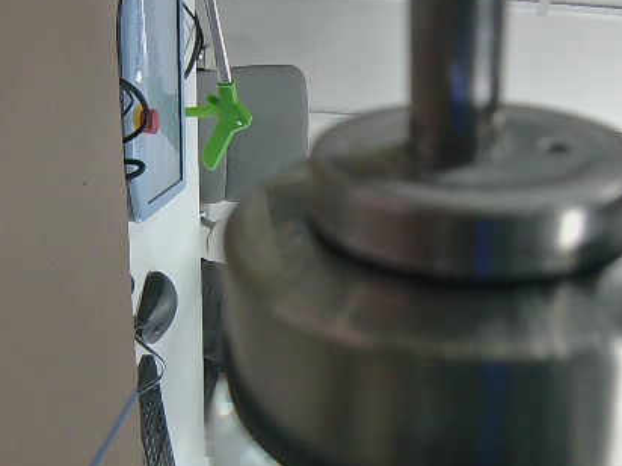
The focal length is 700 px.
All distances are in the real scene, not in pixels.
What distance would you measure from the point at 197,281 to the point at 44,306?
2.869ft

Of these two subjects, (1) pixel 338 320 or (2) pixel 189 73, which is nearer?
(1) pixel 338 320

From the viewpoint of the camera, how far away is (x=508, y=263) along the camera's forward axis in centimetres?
21.8

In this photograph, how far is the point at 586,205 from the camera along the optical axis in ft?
0.77

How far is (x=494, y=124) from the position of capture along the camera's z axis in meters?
0.24

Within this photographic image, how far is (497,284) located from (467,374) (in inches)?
1.42

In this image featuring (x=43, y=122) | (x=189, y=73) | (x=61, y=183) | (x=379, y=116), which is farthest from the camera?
(x=189, y=73)

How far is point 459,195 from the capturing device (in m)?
0.22

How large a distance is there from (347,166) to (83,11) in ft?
0.98

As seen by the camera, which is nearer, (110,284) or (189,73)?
(110,284)

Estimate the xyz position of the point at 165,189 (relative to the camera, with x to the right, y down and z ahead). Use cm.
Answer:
(-19.4, -5.9, 95.9)

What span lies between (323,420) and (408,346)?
0.122 ft

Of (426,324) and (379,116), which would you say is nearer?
(426,324)

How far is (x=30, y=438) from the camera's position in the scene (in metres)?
0.43

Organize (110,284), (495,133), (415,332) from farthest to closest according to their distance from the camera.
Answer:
(110,284) > (495,133) > (415,332)

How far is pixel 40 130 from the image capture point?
419 millimetres

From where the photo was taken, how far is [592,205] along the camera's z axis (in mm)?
238

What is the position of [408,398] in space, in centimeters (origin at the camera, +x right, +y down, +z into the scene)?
(2.8, 4.8, 19.8)

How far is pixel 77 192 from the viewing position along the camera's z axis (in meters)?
0.48

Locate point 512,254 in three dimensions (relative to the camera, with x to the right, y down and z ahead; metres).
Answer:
(0.064, 0.007, 0.218)

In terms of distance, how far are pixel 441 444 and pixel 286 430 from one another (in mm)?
53

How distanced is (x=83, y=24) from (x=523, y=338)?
379 millimetres

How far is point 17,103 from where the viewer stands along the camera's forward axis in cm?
38.9
